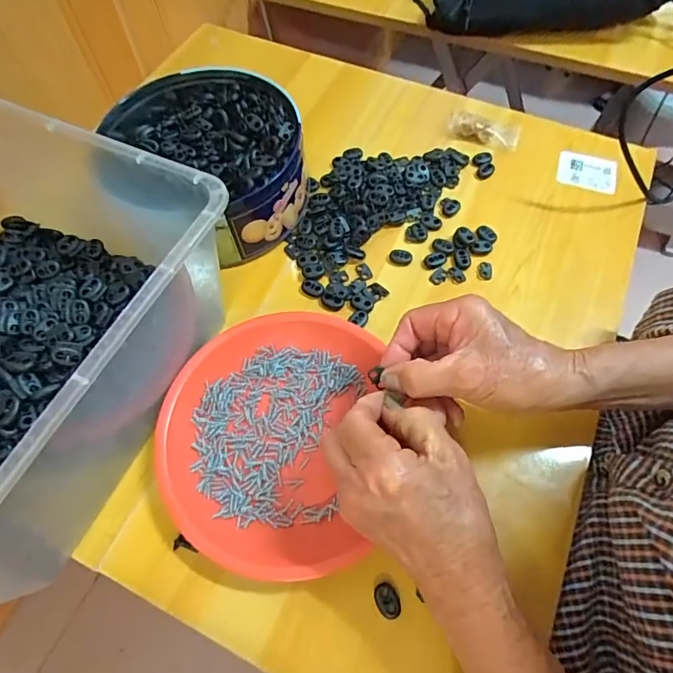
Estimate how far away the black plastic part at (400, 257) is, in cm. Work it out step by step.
Opposite edges: (388, 257), (412, 257)
True span ≈ 2.4 cm
Span in the image = 412 − 388 = 24 px
Focal length ≈ 460 px
Distance = focal length × true span ÷ span in the image = 460 × 2.4 ÷ 24 = 46.0 cm
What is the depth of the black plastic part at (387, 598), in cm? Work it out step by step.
Opposite edges: (381, 581), (394, 619)
True span ≈ 2.7 cm
Span in the image = √((394 − 381)² + (619 − 581)²) = 40 px
Distance = focal length × true span ÷ span in the image = 460 × 2.7 ÷ 40 = 31.1 cm
